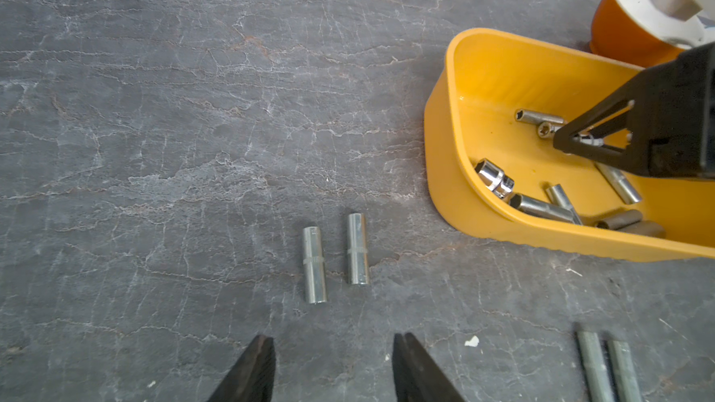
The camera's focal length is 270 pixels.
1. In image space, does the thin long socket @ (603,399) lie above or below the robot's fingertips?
The thin long socket @ (603,399) appears below the robot's fingertips in the image.
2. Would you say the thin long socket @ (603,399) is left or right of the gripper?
Pretty sure it's right.
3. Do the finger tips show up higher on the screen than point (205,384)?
Yes.
